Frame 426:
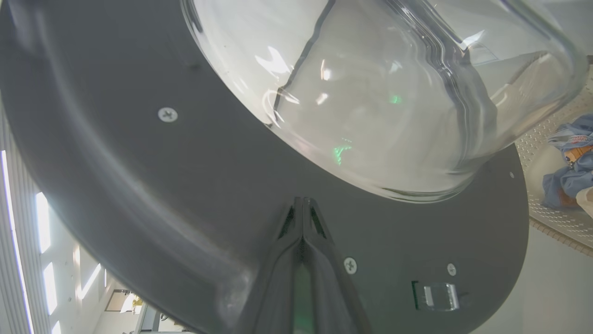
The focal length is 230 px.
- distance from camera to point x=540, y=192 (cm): 39.2
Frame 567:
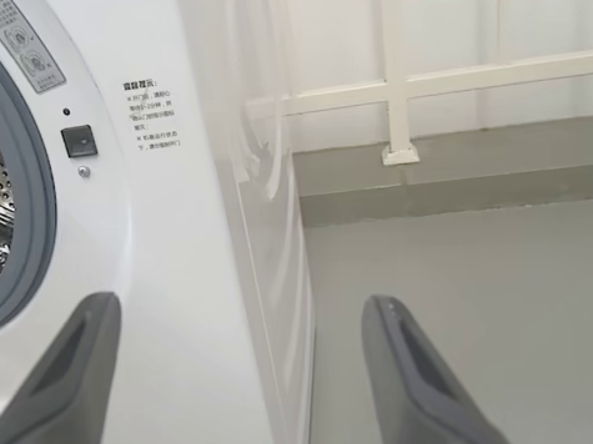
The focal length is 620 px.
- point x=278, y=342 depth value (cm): 53.5
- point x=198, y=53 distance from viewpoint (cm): 36.8
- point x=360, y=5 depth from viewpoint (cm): 108.5
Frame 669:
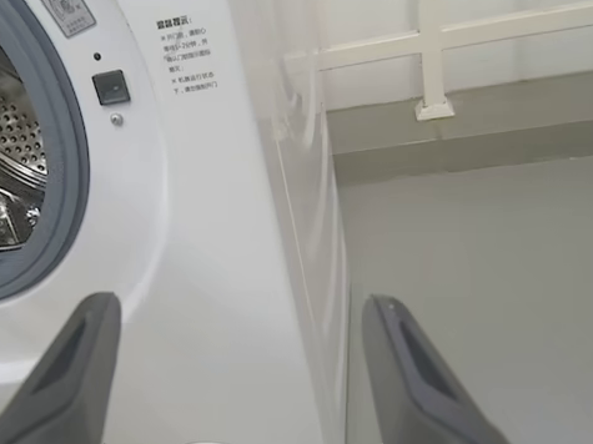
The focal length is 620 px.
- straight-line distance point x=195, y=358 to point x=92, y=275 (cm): 10.5
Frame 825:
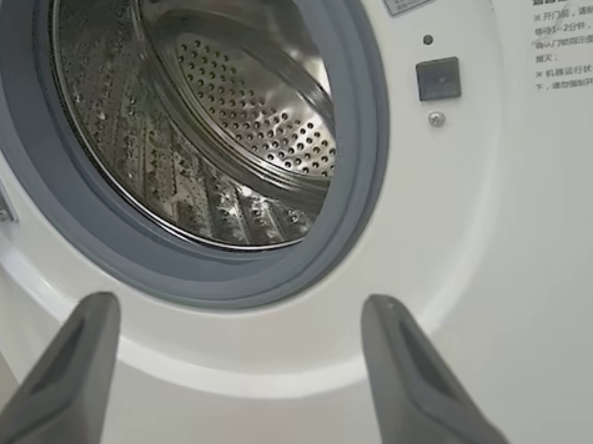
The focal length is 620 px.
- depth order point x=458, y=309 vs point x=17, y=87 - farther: point x=17, y=87
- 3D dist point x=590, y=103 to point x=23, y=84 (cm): 39.8
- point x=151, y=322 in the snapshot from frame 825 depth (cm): 52.6
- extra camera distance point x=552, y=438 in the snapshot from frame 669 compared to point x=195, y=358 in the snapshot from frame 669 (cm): 16.2
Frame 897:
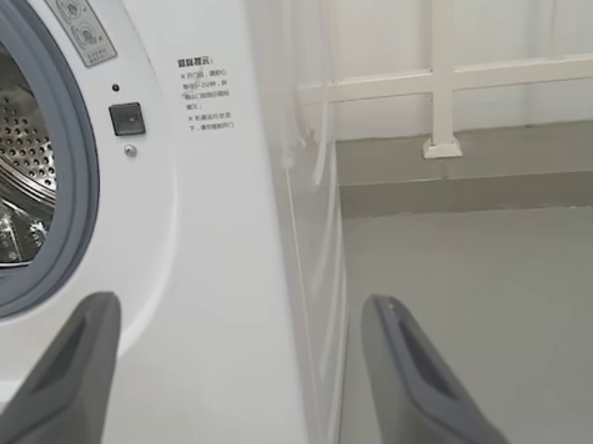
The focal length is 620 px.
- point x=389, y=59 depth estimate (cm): 111.4
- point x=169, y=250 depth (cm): 42.9
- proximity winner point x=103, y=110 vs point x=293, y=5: point x=103, y=110
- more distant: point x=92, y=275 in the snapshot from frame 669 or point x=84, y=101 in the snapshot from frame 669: point x=92, y=275 in the snapshot from frame 669
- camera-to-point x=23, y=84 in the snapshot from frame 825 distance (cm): 47.2
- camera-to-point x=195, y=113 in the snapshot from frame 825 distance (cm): 75.3
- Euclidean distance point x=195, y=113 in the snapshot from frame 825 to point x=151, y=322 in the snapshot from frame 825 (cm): 31.8
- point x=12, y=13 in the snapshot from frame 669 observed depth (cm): 36.6
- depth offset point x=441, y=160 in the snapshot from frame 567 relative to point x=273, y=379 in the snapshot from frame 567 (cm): 67.6
